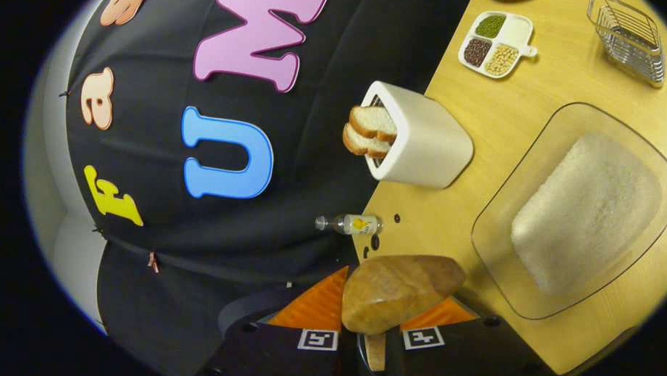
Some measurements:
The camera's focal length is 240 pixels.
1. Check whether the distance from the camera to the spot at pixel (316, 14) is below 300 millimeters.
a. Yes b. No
b
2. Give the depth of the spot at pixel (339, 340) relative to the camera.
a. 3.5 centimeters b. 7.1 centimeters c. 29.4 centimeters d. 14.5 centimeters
b
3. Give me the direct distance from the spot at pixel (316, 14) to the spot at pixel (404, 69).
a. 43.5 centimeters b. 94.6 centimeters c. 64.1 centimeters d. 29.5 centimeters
d
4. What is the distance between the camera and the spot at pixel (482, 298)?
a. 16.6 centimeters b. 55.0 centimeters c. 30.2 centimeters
c
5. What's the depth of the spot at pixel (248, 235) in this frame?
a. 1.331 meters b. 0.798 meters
b
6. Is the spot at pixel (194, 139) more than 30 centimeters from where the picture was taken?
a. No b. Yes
b
